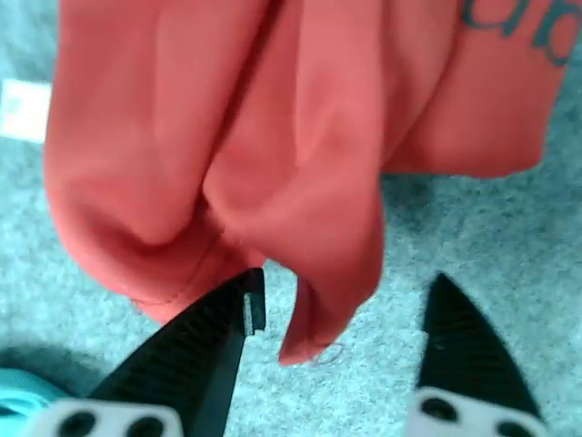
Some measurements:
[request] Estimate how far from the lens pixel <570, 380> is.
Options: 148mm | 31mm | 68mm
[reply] 148mm
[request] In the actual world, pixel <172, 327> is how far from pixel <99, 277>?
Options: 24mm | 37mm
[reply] 24mm
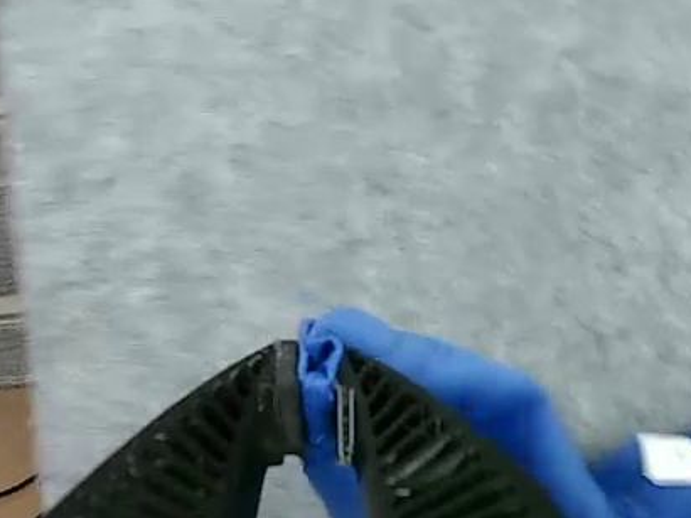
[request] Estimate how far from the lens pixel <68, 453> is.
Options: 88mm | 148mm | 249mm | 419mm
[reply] 249mm
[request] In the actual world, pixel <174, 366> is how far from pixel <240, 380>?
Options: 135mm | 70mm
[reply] 135mm
